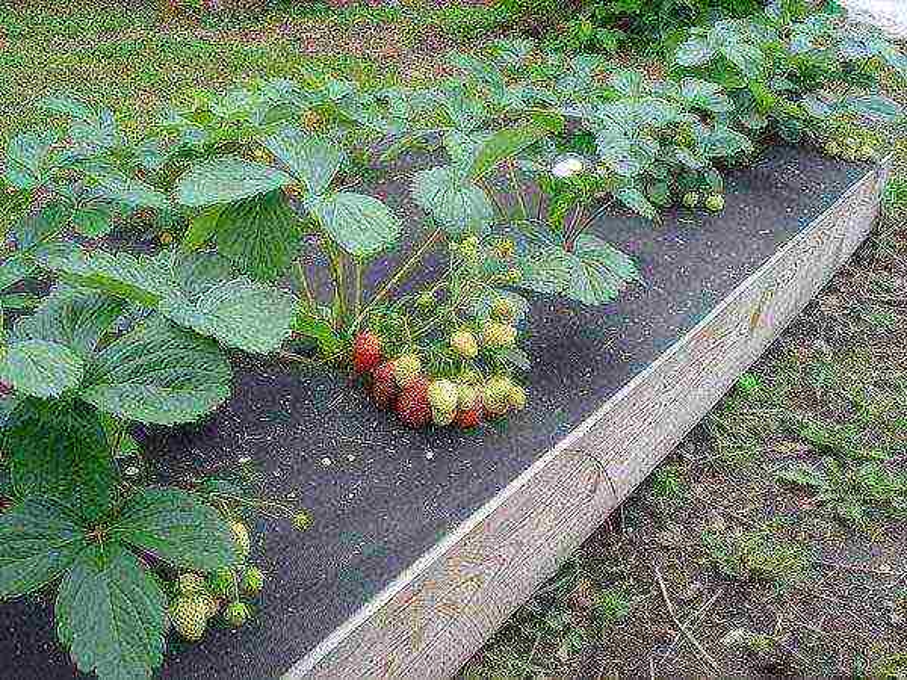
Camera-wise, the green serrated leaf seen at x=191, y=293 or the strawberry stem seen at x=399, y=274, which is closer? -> green serrated leaf
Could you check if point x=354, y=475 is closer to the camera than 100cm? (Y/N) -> N.
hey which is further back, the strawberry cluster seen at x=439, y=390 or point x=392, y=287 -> point x=392, y=287
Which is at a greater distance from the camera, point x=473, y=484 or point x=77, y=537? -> point x=473, y=484
